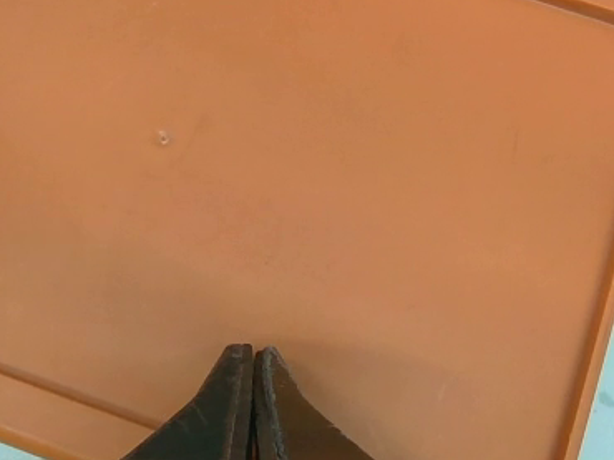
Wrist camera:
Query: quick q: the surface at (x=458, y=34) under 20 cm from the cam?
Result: Yes.
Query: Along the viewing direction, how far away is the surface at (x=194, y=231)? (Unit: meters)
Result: 0.157 m.
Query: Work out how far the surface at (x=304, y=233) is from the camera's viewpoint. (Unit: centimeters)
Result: 15.8 cm.
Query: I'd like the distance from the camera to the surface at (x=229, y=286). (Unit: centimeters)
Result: 15.4 cm.
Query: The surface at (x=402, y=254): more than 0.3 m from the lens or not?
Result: No.
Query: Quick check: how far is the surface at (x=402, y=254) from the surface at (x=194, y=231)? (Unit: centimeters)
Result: 5.0 cm.
